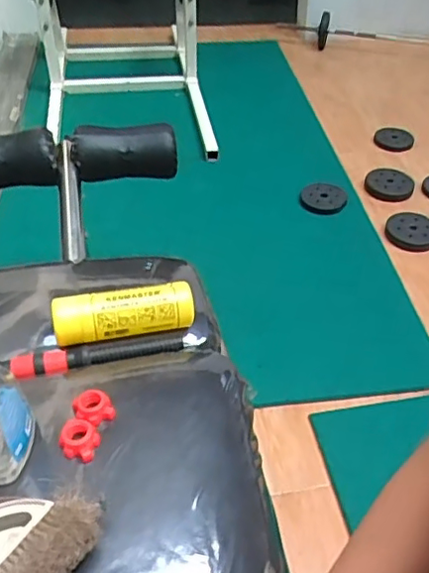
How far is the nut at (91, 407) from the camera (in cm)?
69.6
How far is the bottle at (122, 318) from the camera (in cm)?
83.6
